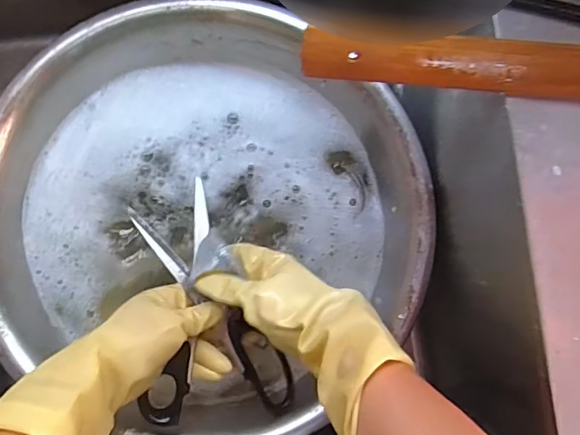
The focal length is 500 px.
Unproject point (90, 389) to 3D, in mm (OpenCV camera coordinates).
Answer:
(-141, 122, 351)

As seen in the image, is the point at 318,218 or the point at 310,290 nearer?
the point at 310,290

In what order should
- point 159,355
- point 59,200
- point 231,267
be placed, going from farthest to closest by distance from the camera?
point 59,200
point 231,267
point 159,355

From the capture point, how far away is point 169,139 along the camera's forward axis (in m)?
0.543

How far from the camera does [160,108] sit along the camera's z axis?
541 millimetres

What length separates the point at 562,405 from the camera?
0.334 meters

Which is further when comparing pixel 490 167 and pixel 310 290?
pixel 310 290

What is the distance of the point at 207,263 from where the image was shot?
46.5 centimetres

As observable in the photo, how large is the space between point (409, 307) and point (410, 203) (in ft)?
0.339

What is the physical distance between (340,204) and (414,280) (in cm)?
12.2

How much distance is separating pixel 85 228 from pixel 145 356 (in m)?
0.188

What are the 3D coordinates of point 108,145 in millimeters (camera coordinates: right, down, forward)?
(-193, -76, 533)

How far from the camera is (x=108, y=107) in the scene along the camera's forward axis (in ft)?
1.756

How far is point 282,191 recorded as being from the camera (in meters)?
0.553

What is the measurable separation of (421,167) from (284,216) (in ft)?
0.523

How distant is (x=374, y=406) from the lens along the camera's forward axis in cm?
33.0

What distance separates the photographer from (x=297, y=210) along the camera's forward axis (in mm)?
554

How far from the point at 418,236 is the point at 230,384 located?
25.5 centimetres

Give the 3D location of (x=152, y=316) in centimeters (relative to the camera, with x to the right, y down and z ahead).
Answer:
(-11.7, 8.4, 42.5)

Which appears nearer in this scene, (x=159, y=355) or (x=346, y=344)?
(x=346, y=344)

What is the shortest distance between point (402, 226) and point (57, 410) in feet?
1.140

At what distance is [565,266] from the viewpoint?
33.8 centimetres

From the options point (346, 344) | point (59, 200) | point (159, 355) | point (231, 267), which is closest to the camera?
point (346, 344)
